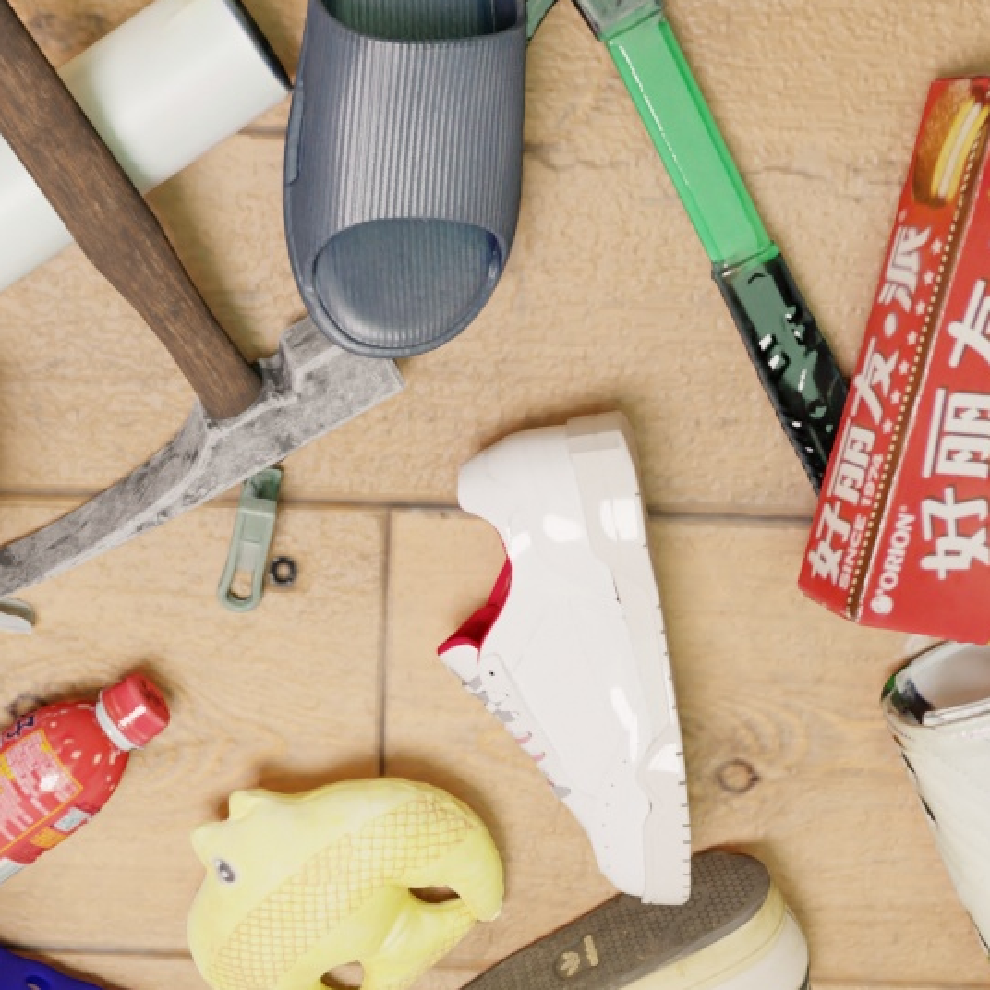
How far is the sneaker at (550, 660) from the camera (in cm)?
79.4
